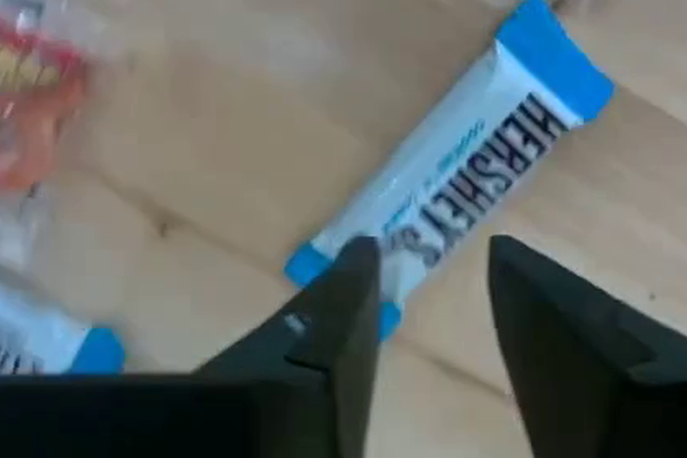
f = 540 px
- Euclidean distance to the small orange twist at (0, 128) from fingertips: 122 millimetres
